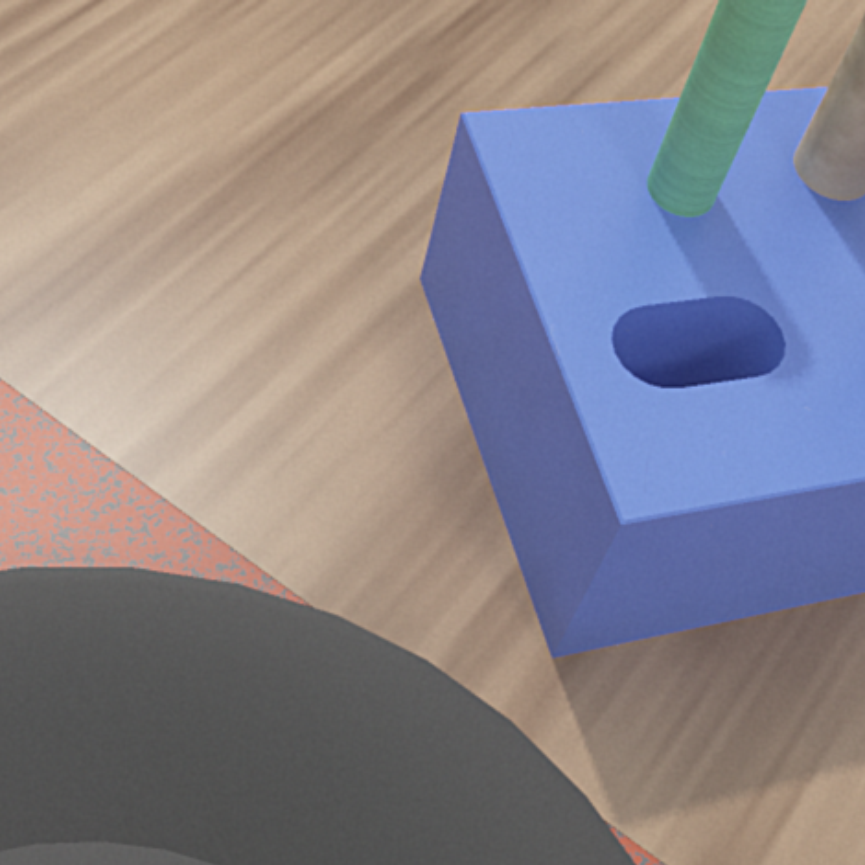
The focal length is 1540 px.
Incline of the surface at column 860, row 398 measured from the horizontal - 0°
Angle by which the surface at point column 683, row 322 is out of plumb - 0°
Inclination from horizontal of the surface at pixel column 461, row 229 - 90°
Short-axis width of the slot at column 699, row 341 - 0.7 inches
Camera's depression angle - 55°
